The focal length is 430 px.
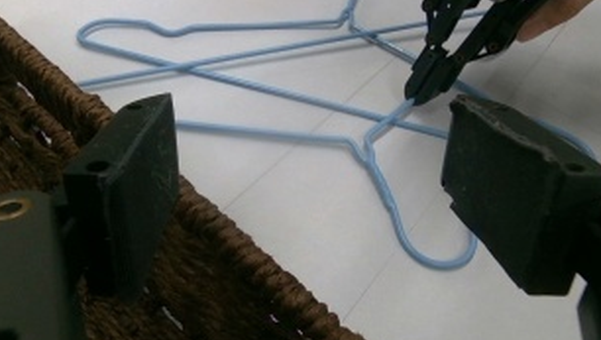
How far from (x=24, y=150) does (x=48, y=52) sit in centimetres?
9.9

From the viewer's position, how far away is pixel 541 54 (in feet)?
1.26

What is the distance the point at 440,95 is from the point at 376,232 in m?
0.14

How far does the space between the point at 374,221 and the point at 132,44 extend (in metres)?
0.23

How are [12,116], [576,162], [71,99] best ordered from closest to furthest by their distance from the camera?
[576,162] < [71,99] < [12,116]

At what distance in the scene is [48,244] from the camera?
2.51 inches

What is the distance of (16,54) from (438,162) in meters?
0.25

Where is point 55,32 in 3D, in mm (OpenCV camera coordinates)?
(-192, -108, 324)

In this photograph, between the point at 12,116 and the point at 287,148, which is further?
the point at 287,148

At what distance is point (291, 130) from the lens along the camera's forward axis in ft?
0.97

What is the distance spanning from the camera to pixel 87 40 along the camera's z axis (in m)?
0.32

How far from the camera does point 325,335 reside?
104mm

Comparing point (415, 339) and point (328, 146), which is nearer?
point (415, 339)

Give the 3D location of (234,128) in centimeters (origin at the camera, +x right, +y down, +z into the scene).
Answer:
(-4.5, -2.8, 29.0)

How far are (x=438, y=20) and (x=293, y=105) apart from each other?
0.375ft

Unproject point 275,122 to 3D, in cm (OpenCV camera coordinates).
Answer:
(-1.7, -3.3, 29.8)

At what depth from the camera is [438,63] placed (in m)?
0.30

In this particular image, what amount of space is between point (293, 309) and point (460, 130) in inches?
2.39

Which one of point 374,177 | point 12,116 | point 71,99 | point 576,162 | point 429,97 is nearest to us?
point 576,162

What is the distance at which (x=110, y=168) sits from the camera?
7.5 centimetres

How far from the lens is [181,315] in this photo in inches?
8.08

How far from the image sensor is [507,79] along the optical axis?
1.177ft

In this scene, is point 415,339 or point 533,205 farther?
point 415,339
